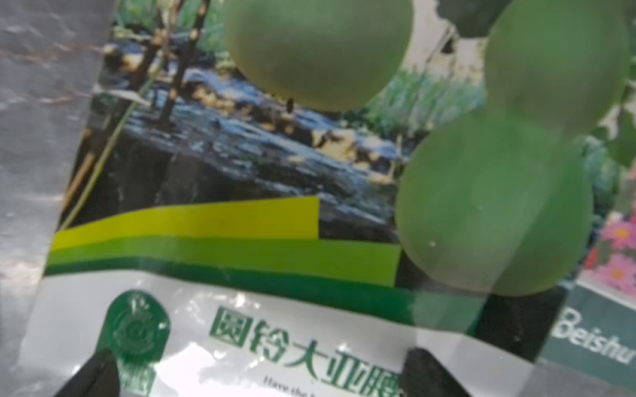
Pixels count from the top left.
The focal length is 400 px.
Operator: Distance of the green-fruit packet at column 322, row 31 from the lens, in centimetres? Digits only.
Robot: 8.2
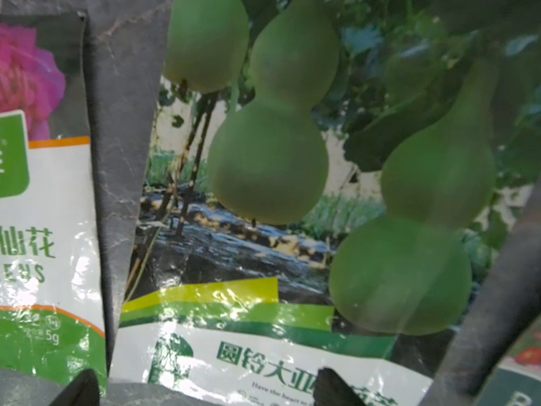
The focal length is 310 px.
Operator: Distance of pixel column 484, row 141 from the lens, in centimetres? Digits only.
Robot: 10.4
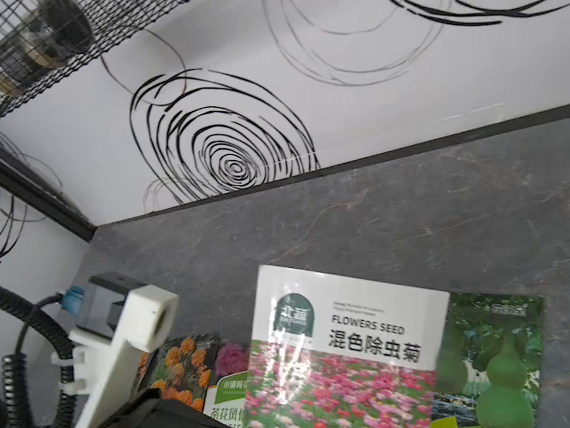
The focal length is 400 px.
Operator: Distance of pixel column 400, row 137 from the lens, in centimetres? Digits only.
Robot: 56.3
